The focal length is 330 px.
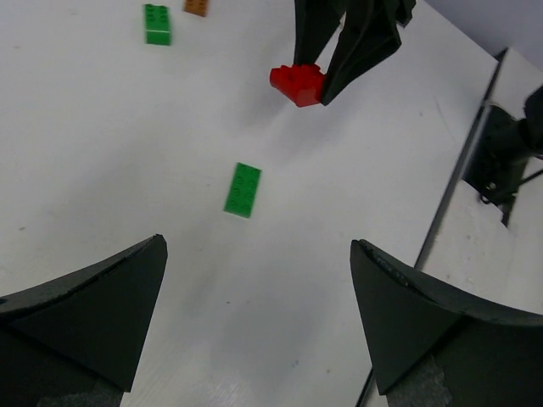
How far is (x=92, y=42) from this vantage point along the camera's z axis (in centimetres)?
40.8

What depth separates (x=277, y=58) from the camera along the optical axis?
0.492 meters

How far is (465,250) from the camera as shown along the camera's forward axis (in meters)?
0.477

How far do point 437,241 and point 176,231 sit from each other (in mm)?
355

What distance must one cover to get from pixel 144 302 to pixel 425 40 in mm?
698

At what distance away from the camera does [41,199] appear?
33.4 cm

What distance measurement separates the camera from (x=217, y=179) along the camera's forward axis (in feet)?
1.312

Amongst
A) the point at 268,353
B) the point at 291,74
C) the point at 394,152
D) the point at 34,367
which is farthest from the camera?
the point at 394,152

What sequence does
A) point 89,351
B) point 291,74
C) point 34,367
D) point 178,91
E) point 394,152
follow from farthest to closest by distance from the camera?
point 394,152, point 178,91, point 291,74, point 89,351, point 34,367

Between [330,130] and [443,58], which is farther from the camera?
[443,58]

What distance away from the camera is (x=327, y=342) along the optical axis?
37.6cm

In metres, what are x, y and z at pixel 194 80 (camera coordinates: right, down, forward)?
(-0.100, -0.166, 0.436)

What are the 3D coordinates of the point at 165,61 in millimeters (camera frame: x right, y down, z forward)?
(-138, -189, 432)

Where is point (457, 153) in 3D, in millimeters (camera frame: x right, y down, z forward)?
(312, -87, 548)

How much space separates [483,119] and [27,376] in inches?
27.21

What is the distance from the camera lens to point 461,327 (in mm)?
65

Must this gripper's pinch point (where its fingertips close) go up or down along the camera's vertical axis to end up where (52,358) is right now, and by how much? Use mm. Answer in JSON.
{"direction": "down", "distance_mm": 17}

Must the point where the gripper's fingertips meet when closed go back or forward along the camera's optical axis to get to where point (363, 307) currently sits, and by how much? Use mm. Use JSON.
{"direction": "back", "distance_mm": 18}

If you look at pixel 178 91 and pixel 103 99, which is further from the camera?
pixel 178 91

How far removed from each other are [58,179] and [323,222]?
0.306 meters

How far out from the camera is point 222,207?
0.390m

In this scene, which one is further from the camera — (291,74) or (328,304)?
(328,304)

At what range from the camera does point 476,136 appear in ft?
1.831

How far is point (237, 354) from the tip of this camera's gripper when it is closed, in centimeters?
23.9

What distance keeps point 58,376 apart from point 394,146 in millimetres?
510

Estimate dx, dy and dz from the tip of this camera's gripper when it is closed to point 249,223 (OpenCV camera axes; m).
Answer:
(-0.019, 0.003, 0.245)

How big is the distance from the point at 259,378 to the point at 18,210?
29.5cm
